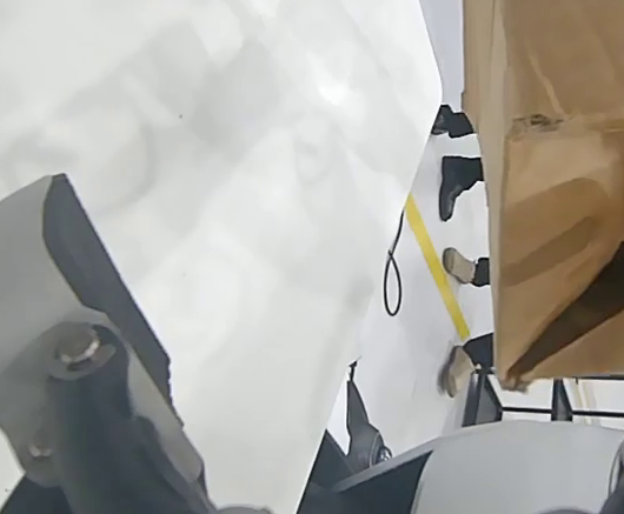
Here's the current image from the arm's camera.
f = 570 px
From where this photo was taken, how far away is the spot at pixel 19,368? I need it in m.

0.083 m.

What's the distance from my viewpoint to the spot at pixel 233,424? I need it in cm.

36.7 cm.

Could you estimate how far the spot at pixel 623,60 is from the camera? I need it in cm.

9.4 cm.

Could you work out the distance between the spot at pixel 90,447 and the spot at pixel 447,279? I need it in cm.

235.4 cm.

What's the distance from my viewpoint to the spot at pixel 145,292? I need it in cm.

30.6 cm.

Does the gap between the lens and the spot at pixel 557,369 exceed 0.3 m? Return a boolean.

False

